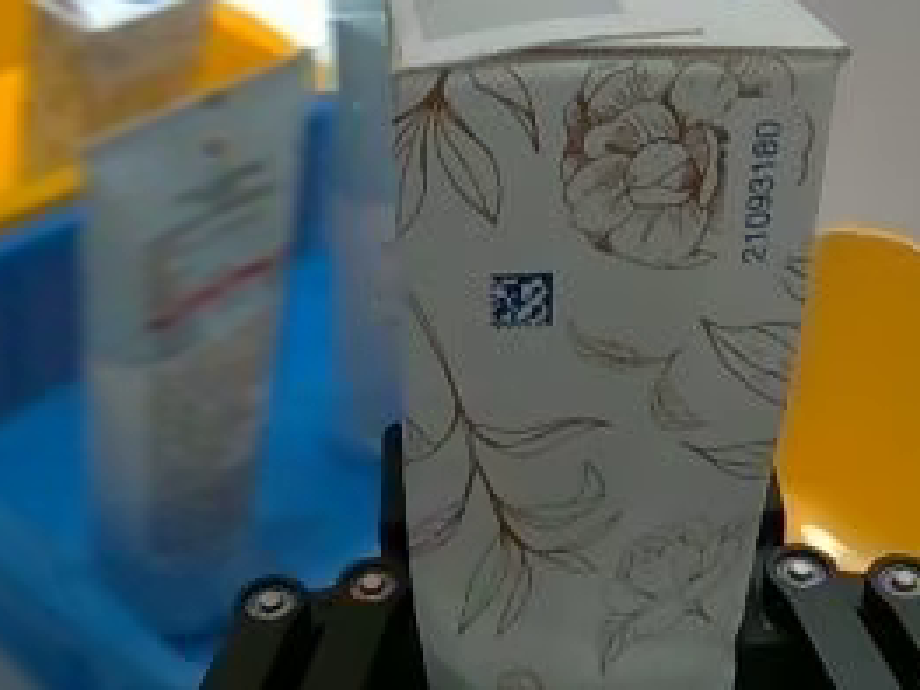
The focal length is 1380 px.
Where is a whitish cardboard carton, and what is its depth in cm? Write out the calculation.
Location: (578, 362)
Opposite edges: (394, 295), (806, 287)
Apparent size = sqrt((806 - 394)^2 + (295 - 287)^2) = 412 px
Real size: about 3.5 cm
Depth = focal length * real size / apparent size = 1380 * 3.5 / 412 = 11.7 cm
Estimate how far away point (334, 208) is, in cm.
41.6
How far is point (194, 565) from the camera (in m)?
0.409
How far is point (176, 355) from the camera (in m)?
0.352
